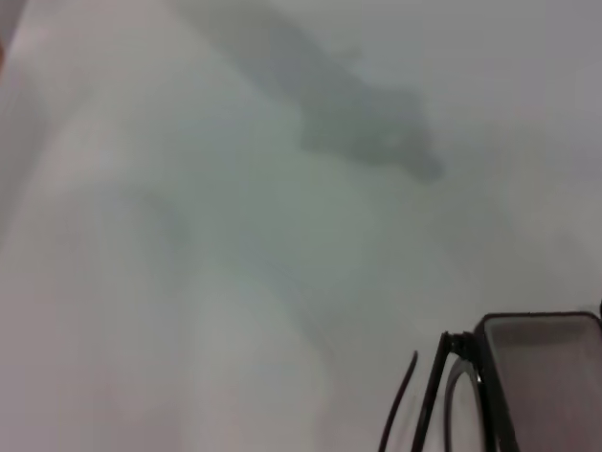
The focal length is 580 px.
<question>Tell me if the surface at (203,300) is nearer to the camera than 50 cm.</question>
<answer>yes</answer>
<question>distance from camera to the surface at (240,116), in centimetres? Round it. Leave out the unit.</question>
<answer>28</answer>
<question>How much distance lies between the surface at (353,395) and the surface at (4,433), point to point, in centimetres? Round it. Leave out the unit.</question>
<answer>13</answer>
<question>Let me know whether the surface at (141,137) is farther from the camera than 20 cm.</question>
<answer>yes</answer>
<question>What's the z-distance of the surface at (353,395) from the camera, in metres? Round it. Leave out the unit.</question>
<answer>0.23</answer>
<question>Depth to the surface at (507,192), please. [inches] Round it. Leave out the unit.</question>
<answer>11</answer>
